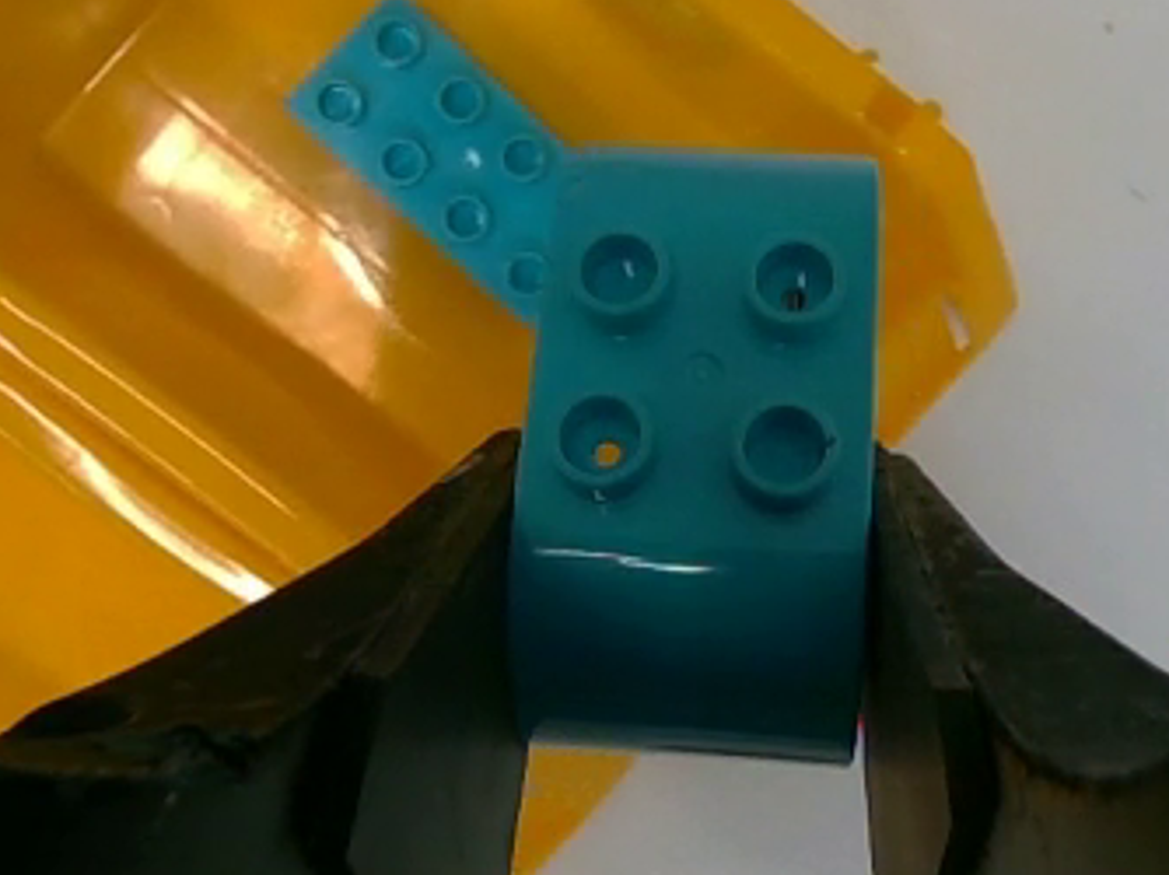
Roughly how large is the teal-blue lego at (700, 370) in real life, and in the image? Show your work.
Actual span ≈ 5.5 cm
Opposite edges: (678, 746), (714, 155)
Span in the image = √((714 − 678)² + (746 − 155)²) = 592 px
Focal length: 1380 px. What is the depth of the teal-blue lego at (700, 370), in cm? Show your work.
Depth = focal length × actual span ÷ span in the image = 1380 × 5.5 ÷ 592 = 12.8 cm
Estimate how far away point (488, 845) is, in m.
0.116
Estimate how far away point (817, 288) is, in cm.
12.9
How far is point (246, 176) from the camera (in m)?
0.281
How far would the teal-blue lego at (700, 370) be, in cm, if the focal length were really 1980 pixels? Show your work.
Depth = focal length × actual span ÷ span in the image = 1980 × 5.5 ÷ 592 = 18.4 cm
